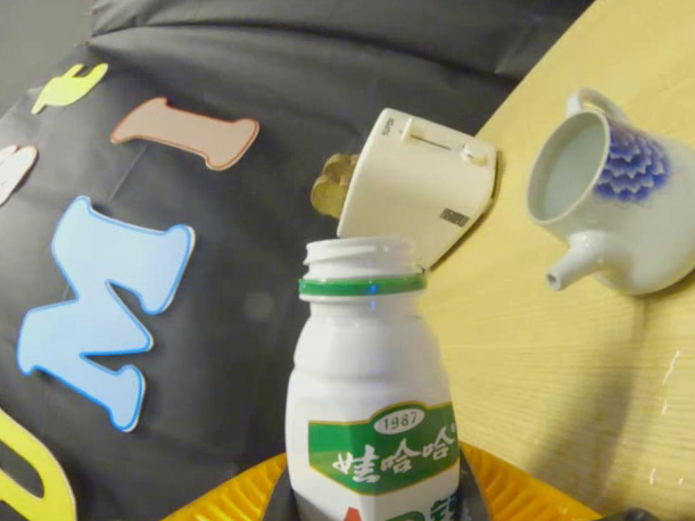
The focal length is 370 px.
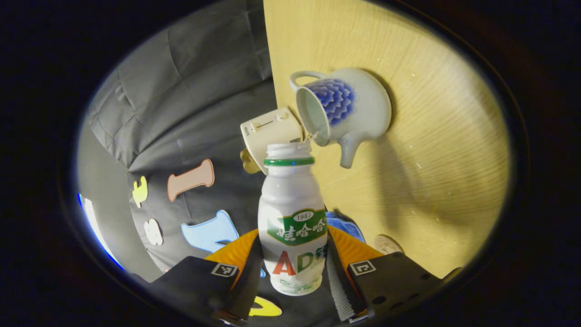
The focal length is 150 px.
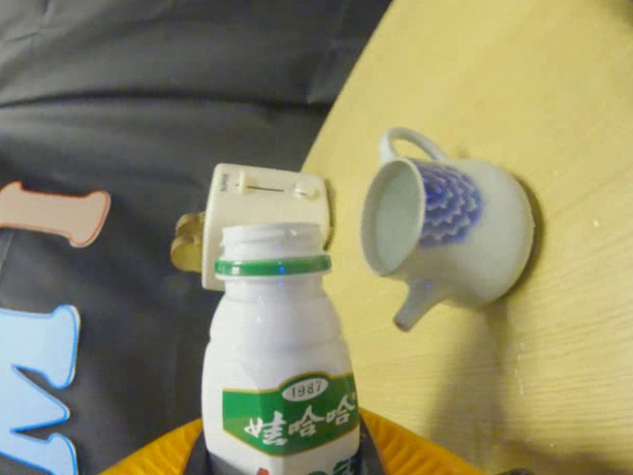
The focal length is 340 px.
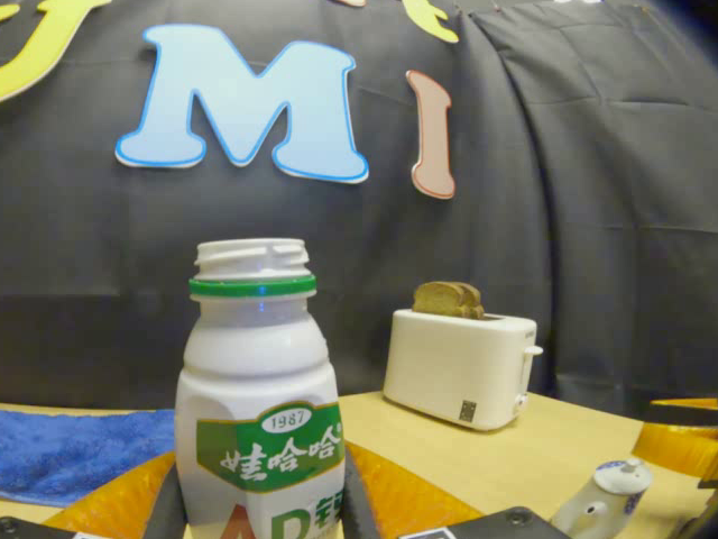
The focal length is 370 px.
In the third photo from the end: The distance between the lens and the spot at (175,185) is 576 millimetres.
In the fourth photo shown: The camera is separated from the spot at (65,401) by 338 millimetres.
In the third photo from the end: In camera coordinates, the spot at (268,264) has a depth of 98 millimetres.
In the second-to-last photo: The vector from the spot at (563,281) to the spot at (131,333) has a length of 564 millimetres.
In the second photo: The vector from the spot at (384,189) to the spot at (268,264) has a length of 178 millimetres.
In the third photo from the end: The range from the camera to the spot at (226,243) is 472 millimetres.
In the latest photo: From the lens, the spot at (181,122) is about 410 millimetres away.
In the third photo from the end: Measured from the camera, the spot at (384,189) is 176 millimetres away.
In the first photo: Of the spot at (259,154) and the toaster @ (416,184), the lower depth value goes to the toaster @ (416,184).
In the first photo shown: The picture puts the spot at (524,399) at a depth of 206 millimetres.
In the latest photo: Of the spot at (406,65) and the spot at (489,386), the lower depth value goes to the spot at (489,386).
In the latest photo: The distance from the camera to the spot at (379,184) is 607 millimetres.
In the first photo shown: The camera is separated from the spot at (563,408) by 164 millimetres.
